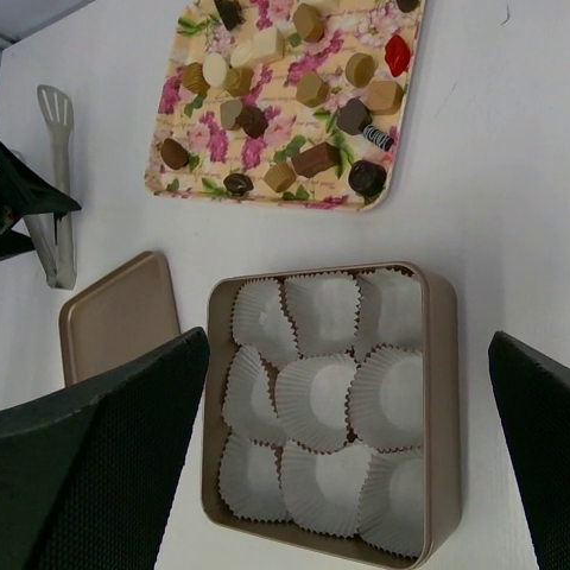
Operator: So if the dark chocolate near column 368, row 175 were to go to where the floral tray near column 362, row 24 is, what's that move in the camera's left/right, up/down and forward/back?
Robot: left: 0.004m, up: 0.135m, forward: 0.034m
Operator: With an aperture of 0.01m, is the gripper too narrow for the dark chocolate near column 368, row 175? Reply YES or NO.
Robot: YES
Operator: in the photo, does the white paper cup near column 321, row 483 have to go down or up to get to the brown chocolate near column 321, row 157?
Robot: up
